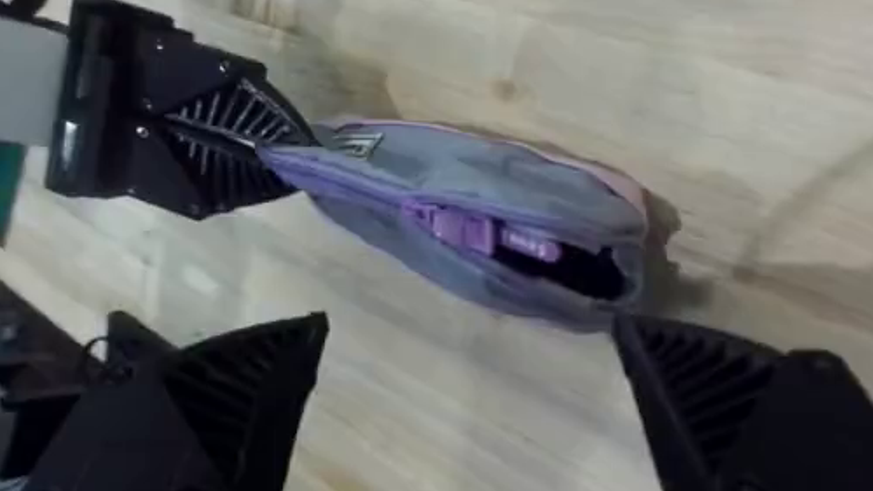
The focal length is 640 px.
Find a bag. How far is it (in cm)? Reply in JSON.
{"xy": [521, 226], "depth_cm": 27.4}
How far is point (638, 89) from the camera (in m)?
0.318
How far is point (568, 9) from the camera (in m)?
0.331
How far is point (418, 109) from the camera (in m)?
0.390
